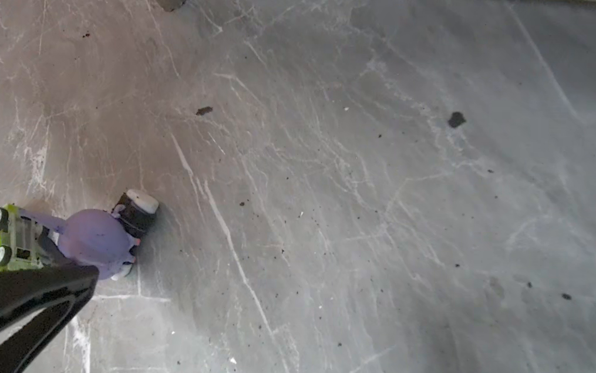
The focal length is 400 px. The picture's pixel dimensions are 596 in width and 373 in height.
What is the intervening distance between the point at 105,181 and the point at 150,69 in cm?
7.3

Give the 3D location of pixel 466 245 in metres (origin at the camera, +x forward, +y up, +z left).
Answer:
(0.157, -0.022, -0.065)

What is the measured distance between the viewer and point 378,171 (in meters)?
0.179

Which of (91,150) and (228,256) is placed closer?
(228,256)

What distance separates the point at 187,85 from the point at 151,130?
3.4cm

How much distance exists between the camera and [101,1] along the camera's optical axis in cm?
29.8

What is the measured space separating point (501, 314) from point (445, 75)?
0.319 feet

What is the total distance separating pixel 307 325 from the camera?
16.8cm

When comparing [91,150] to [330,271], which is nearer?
[330,271]

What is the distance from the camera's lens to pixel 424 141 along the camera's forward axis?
177 millimetres

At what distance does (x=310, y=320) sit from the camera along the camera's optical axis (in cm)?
16.8

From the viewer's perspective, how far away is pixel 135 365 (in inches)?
7.45

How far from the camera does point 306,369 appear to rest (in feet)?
0.531

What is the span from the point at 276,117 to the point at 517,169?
111 mm

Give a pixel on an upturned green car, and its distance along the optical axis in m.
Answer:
[0, 238], 0.214 m

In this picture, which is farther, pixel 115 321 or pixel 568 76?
pixel 115 321

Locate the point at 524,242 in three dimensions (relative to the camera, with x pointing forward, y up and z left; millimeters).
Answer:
(151, -20, -83)

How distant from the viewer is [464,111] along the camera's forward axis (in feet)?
0.576
